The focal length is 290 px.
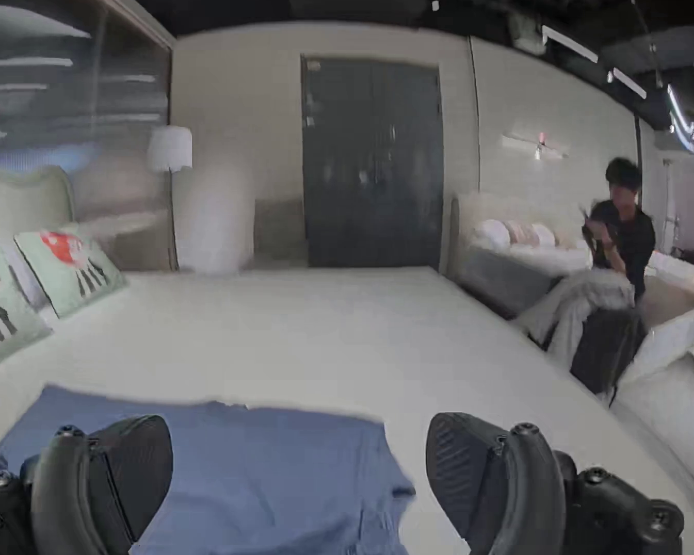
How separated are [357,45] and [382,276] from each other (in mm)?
2623

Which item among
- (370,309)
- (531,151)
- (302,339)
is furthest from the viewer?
(531,151)

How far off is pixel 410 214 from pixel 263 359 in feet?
8.682

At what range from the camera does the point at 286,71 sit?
2416mm

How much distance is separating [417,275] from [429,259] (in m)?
1.891

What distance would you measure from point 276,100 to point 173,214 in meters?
1.574

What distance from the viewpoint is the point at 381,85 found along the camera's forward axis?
101.45 inches

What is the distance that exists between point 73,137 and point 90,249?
0.959m

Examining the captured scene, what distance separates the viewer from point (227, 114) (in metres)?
2.445

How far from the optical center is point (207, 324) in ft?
2.471

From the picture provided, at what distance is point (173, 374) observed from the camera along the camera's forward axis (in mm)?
508

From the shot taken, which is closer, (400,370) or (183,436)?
(183,436)

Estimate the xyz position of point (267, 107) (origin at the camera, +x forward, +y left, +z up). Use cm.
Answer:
(248.9, 72.7, 168.1)

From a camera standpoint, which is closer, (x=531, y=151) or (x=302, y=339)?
(x=302, y=339)

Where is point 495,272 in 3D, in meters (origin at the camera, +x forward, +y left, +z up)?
(2.268, -1.242, 0.048)

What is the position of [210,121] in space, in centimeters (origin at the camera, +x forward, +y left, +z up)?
(243.3, 130.8, 157.1)

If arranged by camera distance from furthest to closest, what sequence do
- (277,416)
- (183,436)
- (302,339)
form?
1. (302,339)
2. (277,416)
3. (183,436)

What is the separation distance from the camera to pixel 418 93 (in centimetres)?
263.6

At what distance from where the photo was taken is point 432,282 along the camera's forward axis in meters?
1.228

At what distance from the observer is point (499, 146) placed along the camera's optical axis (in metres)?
2.842

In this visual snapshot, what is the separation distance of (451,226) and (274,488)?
3070 mm

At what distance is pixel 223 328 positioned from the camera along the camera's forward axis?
736mm

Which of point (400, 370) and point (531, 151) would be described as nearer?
point (400, 370)
